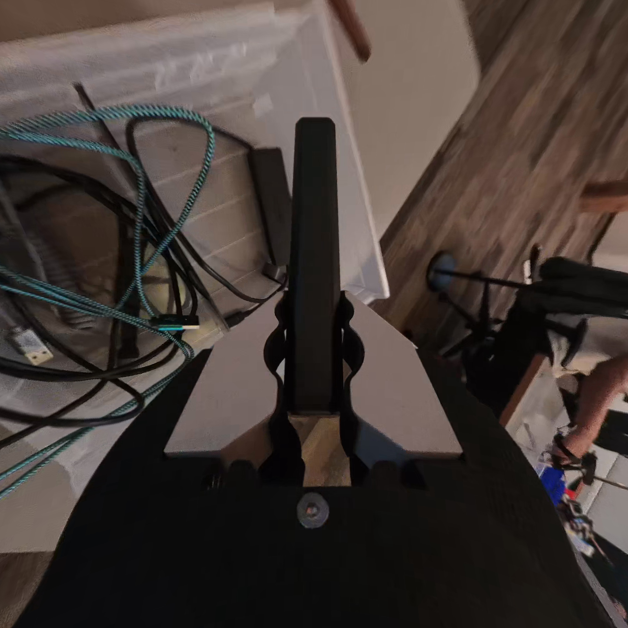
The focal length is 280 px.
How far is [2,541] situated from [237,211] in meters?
0.357

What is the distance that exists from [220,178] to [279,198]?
2.21 inches

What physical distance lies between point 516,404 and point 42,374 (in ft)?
4.435

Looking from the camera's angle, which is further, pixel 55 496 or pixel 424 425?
pixel 55 496

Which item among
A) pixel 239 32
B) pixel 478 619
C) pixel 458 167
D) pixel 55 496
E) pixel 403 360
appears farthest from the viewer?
pixel 458 167

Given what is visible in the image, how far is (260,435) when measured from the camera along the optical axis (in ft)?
0.225

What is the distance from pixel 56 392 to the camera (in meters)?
0.231

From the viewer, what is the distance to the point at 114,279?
23.1 centimetres

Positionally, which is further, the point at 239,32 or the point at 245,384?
the point at 239,32

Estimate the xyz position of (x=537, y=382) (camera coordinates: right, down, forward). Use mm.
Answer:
(909, 280, 1116)

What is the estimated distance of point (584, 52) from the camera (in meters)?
1.896

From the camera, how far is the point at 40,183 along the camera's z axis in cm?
19.1

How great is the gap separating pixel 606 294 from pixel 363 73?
151.4cm

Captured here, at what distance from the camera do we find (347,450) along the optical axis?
0.264 feet

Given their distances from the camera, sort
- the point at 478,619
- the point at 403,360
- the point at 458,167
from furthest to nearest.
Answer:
the point at 458,167 → the point at 403,360 → the point at 478,619

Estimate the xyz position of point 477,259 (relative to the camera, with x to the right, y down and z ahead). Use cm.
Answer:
(110.7, -36.4, 187.7)

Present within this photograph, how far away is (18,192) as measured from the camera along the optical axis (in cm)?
18.7

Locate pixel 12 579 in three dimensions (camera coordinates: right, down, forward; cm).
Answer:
(-104.8, 92.5, 95.0)

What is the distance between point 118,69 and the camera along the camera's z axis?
0.143m

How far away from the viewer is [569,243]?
8.841 feet

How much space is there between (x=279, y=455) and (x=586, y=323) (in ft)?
5.369

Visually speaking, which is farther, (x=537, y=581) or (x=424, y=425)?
(x=424, y=425)

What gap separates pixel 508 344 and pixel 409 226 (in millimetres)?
821
